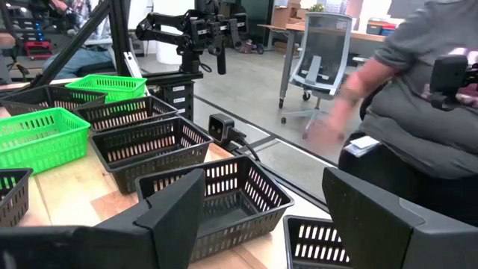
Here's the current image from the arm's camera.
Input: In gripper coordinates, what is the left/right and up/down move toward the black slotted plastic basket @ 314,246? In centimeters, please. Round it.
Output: Right by 7 centimeters, then down by 15 centimeters.
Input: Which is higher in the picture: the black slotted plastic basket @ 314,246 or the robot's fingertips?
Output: The robot's fingertips.
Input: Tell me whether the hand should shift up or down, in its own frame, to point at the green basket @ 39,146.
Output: Down.
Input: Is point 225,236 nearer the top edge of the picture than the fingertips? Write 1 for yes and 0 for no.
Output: 0.
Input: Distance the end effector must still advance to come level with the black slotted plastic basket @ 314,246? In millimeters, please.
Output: 117 millimeters.
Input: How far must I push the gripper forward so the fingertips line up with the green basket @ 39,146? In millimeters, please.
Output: 224 millimeters.
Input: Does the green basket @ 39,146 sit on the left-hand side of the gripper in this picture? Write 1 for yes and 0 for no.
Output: 1
